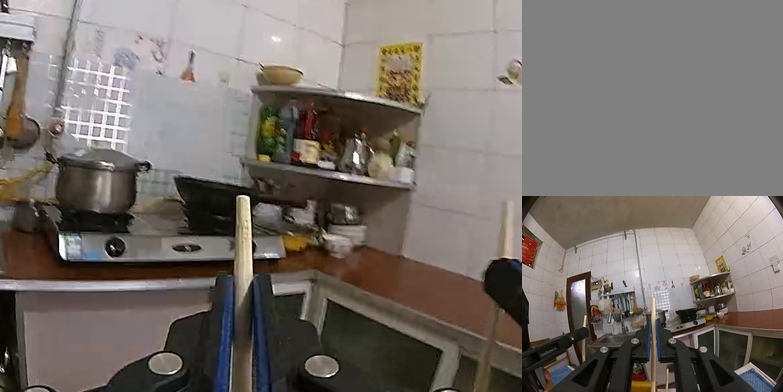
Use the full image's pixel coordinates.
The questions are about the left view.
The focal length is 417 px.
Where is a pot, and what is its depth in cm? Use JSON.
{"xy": [98, 182], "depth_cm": 108.4}
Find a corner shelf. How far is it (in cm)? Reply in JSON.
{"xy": [337, 131], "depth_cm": 181.0}
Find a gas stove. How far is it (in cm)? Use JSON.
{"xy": [162, 246], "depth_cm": 109.7}
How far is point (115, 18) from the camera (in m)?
1.413
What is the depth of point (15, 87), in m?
1.209
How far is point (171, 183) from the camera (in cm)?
164.2
